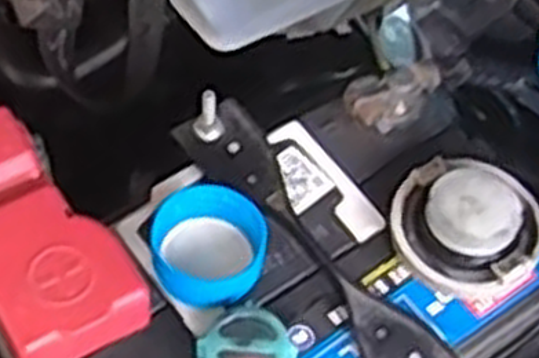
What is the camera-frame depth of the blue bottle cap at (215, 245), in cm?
38.5
